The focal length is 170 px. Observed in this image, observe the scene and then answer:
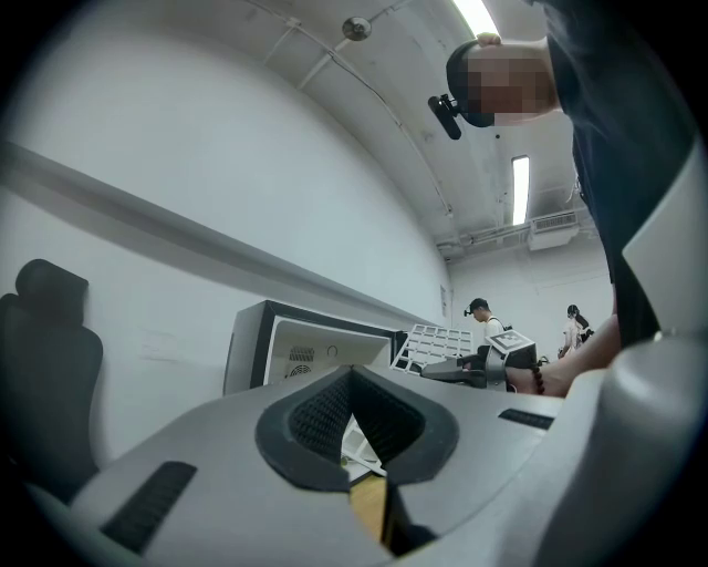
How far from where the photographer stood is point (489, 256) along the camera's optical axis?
2.859 metres

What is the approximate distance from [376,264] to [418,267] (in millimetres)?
923

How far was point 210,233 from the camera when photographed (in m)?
0.499

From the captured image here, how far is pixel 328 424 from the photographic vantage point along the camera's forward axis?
0.074 m

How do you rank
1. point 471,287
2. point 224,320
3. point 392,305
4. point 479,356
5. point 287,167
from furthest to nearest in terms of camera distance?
point 471,287 > point 392,305 > point 287,167 > point 224,320 > point 479,356

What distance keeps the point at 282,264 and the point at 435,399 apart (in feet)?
2.509

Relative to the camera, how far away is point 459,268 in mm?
3178

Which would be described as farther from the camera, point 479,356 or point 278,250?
point 278,250

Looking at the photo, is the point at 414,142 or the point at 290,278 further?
the point at 414,142

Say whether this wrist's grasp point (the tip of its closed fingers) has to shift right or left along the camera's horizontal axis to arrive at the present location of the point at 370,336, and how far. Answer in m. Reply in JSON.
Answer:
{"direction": "right", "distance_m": 0.040}

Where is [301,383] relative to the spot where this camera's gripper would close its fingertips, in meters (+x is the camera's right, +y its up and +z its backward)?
(-0.035, -0.001, 0.029)

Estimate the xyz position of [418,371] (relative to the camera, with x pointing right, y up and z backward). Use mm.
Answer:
(121, -158, -267)

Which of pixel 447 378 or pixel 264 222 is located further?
pixel 264 222

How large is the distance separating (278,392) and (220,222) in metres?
0.684

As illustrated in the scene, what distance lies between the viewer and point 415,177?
70.76 inches

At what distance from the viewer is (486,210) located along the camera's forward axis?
2163mm

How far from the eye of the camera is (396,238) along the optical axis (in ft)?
5.230

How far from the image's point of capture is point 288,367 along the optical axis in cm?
45.5

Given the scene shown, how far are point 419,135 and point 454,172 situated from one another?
68.7 cm

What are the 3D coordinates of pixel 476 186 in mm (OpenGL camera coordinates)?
(1761, 1369, -1838)

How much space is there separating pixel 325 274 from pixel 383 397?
0.802m

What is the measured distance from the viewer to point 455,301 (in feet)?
9.861

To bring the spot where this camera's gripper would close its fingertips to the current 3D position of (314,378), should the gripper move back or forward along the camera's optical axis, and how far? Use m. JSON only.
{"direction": "back", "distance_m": 0.021}

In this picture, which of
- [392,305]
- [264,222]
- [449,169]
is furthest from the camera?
[449,169]

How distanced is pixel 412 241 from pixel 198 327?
2053 mm

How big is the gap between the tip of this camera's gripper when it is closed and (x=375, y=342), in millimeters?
422

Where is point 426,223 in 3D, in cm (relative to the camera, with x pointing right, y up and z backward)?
(120.8, 97.2, -247.1)
